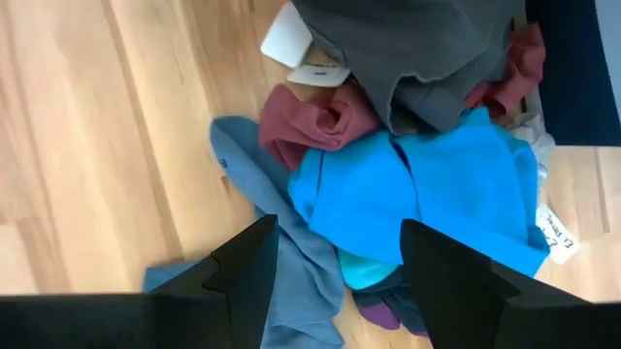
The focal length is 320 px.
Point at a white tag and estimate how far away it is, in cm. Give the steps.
Pixel: (287, 40)
Endpoints: (272, 25), (310, 45)
Apparent span = sqrt((310 - 272)**2 + (45 - 25)**2) = 43 px
Real span ~ 3.6 cm
Depth = focal length * real span / apparent span = 320 * 3.6 / 43 = 26.8 cm
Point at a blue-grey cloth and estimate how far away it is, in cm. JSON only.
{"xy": [309, 285], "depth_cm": 25.3}
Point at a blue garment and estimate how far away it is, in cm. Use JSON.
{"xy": [460, 185], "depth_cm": 22.2}
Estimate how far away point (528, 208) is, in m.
0.246
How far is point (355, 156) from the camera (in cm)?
21.1
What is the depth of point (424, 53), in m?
0.191
